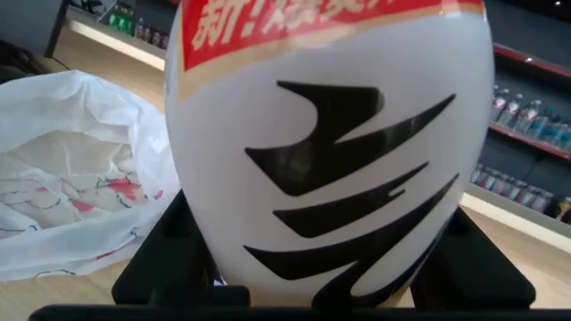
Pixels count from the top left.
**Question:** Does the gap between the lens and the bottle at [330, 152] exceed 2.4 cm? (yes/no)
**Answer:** Yes

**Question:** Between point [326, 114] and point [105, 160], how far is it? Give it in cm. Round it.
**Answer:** Around 50 cm, point to point.

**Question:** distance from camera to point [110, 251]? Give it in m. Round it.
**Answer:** Estimated at 0.29 m.

